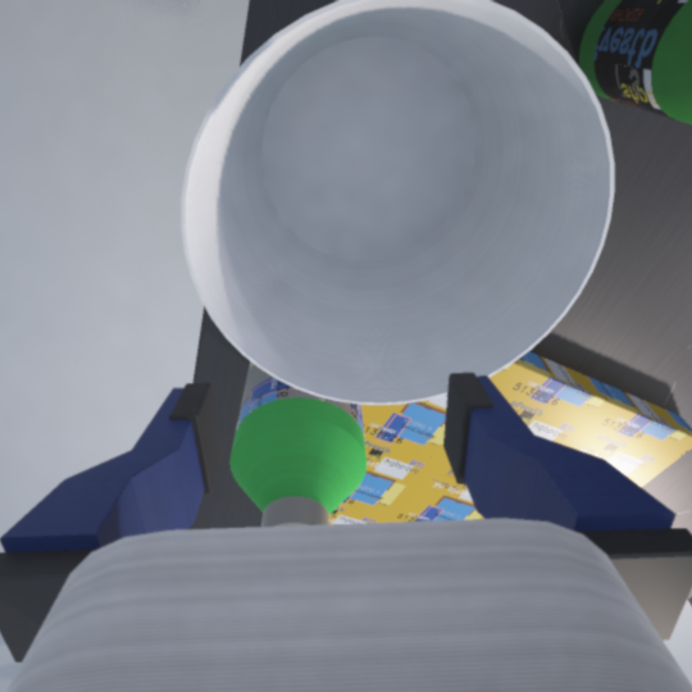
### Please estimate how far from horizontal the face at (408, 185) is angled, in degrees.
roughly 0 degrees

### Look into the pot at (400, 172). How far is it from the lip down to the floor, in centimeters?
roughly 10.7cm

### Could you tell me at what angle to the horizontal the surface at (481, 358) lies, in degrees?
roughly 90 degrees

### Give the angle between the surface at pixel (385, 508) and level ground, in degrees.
roughly 0 degrees

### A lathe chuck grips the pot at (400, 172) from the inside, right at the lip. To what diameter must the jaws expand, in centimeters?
roughly 13.3cm

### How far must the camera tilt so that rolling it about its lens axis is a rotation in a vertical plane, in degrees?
roughly 55 degrees

